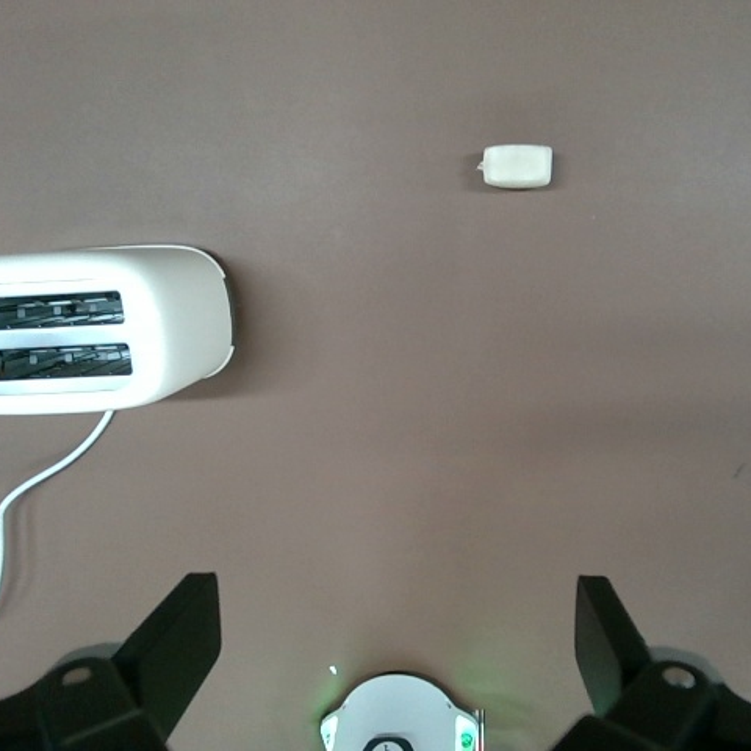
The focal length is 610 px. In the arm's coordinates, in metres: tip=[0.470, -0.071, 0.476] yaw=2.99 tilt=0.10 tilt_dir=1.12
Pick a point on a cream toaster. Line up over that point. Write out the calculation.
Cream toaster: pixel (80, 329)
Going straight down, the gripper lands at: (438, 359)
Error right in the image: about -0.285 m
Error up in the image: about 0.053 m
Image right, in the arm's axes = (cos(yaw), sin(yaw)) = (cos(2.99), sin(2.99)) = (-0.989, 0.151)
Image up, in the arm's axes = (-sin(yaw), cos(yaw)) = (-0.151, -0.989)
Move = error right * image right + error up * image up = -0.285 * (-0.989, 0.151) + 0.053 * (-0.151, -0.989) = (0.274, -0.095) m
New position = tip + move = (0.470, -0.071) + (0.274, -0.095) = (0.744, -0.166) m
Distance to move = sqrt(0.274^2 + (-0.095)^2) = 0.290 m
Lined up already (within 0.02 m)? 0.290 >= 0.02, so no
